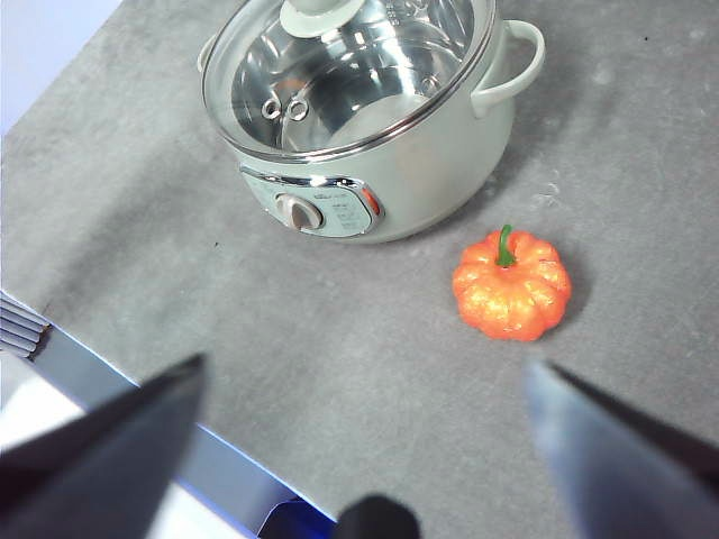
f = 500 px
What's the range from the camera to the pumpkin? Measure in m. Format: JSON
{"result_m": 0.353}

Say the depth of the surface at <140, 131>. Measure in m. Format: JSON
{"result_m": 0.656}

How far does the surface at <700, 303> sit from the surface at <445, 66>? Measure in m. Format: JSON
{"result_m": 0.291}

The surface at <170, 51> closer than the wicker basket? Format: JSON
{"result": null}

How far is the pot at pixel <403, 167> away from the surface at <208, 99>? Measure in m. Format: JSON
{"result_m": 0.191}

